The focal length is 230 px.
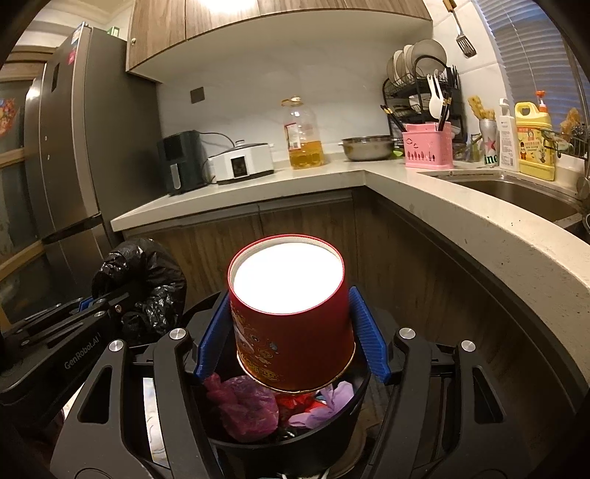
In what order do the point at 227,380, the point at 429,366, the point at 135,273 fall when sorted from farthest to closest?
the point at 227,380 → the point at 135,273 → the point at 429,366

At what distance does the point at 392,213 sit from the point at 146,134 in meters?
1.222

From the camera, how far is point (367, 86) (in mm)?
983

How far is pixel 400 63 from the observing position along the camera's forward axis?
0.674m

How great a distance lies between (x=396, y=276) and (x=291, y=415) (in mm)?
419

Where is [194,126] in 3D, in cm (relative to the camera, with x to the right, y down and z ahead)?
(-55.4, -61.1, 108.2)

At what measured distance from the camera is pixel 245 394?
0.241m

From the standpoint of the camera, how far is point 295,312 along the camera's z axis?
0.270 feet

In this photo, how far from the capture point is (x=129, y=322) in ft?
0.363

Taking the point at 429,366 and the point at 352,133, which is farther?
the point at 352,133

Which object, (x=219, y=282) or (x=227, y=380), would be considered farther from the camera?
(x=219, y=282)

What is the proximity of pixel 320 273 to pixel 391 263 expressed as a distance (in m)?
0.533

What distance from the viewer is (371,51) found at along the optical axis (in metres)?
0.899

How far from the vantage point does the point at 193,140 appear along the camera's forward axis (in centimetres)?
96.7

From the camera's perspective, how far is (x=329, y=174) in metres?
0.619

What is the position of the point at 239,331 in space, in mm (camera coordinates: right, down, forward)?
(-27, 50, 106)

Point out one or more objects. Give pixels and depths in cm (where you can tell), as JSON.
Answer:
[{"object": "red paper cup", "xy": [291, 313], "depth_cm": 8.2}, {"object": "air fryer", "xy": [181, 162], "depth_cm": 92.7}, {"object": "bag", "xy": [143, 283], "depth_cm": 13.6}, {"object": "fridge", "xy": [74, 147]}, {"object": "bin", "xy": [288, 446]}, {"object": "kitchen counter", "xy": [258, 191], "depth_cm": 64.7}]

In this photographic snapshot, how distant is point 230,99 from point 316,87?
473mm
